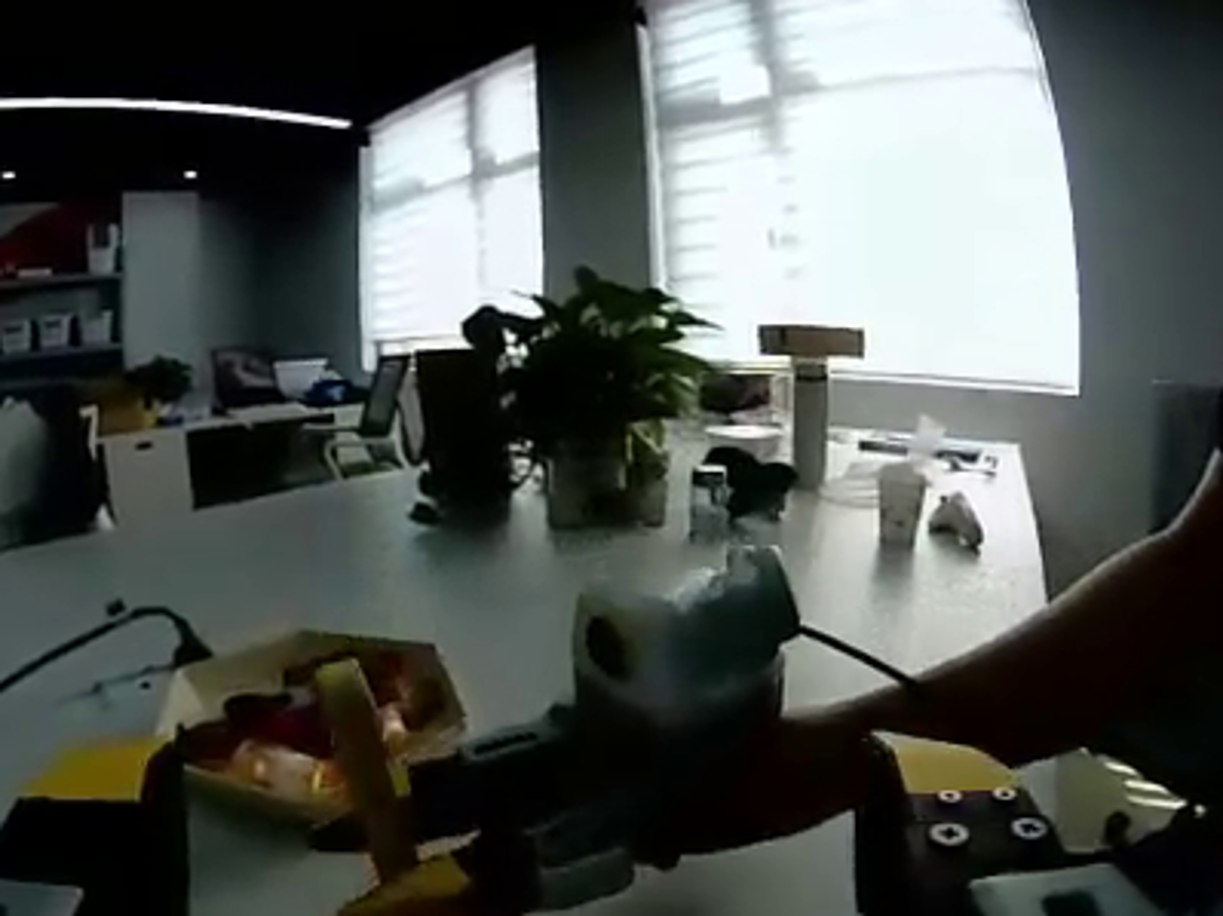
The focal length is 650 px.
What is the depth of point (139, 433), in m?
2.406
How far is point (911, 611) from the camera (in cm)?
52.5
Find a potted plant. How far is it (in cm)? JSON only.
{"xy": [599, 372], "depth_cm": 88.9}
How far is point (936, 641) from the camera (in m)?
0.456
